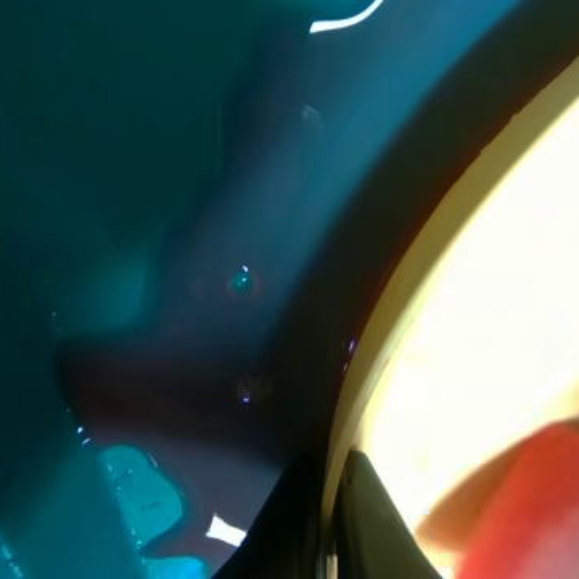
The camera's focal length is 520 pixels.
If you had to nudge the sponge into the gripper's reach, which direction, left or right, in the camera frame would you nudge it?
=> Left.
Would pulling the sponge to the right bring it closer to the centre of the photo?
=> No.
